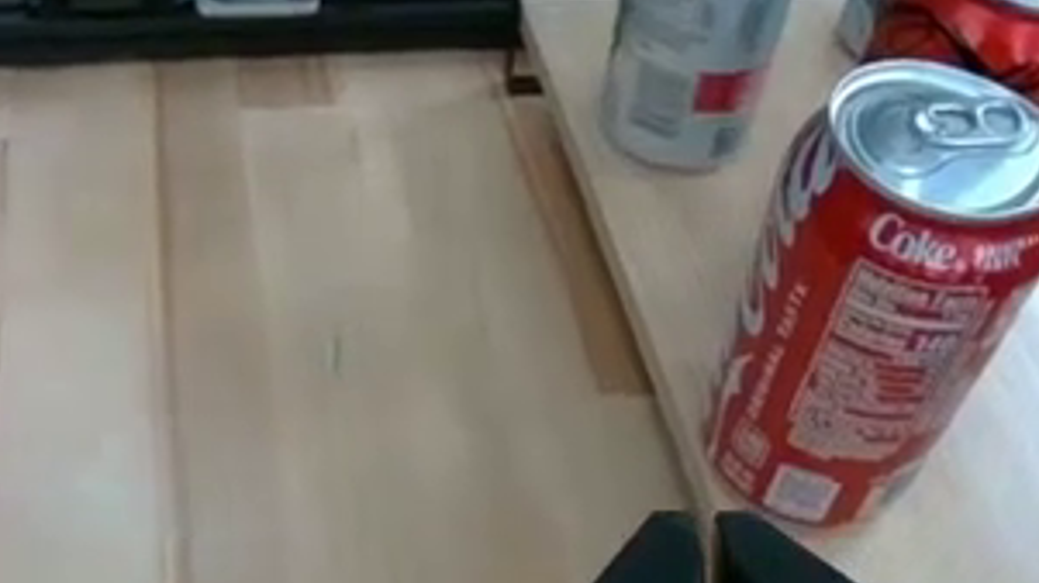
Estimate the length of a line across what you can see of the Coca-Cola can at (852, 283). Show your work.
Actual size ≈ 6.0 cm
Opposite edges: (760, 237), (991, 353)
Size in the image = √((991 − 760)² + (353 − 237)²) = 258 px
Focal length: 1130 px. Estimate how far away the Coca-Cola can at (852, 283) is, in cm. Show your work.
Distance from the camera = focal length × actual size / size in the image = 1130 × 6.0 / 258 = 26.3 cm
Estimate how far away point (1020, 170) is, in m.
0.24
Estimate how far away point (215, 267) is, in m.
0.41
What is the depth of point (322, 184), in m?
0.45
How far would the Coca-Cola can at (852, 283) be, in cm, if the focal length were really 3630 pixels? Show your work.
Distance from the camera = focal length × actual size / size in the image = 3630 × 6.0 / 258 = 84.4 cm
